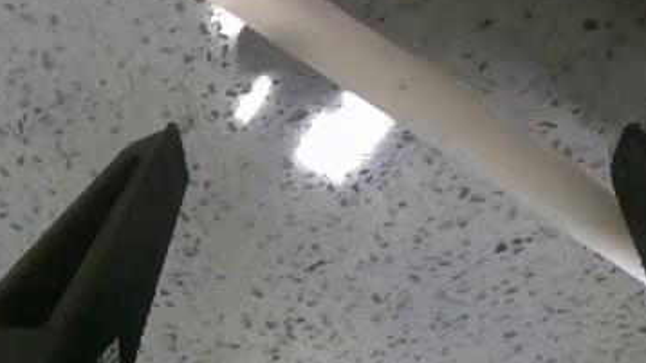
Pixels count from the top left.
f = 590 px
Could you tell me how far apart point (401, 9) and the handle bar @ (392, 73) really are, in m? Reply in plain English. approx 0.039 m
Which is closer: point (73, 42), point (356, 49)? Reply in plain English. Point (356, 49), by the look of it.
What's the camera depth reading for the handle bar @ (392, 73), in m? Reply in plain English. The handle bar @ (392, 73) sits about 0.109 m away.
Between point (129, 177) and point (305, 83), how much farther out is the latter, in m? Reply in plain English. 0.047 m farther.
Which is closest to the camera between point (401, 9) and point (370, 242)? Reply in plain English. Point (401, 9) is closer.
